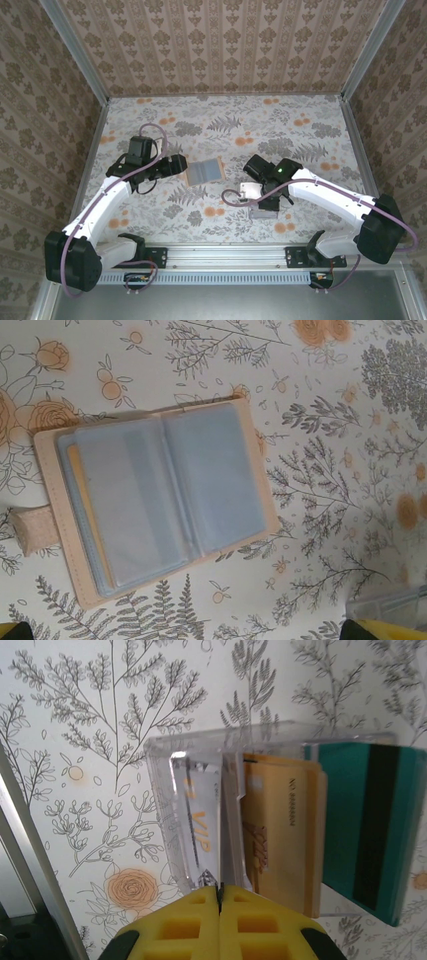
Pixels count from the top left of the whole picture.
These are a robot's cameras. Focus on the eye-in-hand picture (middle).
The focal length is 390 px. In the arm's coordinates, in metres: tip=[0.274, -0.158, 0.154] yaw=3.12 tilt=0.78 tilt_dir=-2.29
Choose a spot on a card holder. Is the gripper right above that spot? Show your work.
Card holder: at (201, 472)
Going straight down, the gripper lands at: (49, 589)
Error right in the image ≈ 0.094 m
Error up in the image ≈ 0.071 m
Image right, in the arm's axes = (cos(yaw), sin(yaw)) = (cos(3.12), sin(3.12)) = (-1.000, 0.022)
Image up, in the arm's axes = (-sin(yaw), cos(yaw)) = (-0.022, -1.000)
Move = error right × image right + error up × image up = 0.094 × (-1.000, 0.022) + 0.071 × (-0.022, -1.000) = (-0.096, -0.069) m
New position = tip + move = (0.274, -0.158) + (-0.096, -0.069) = (0.178, -0.227) m
Distance to move = √((-0.096)² + (-0.069)²) = 0.118 m
Lined up (within 0.02 m)? 0.118 ≥ 0.02, so no
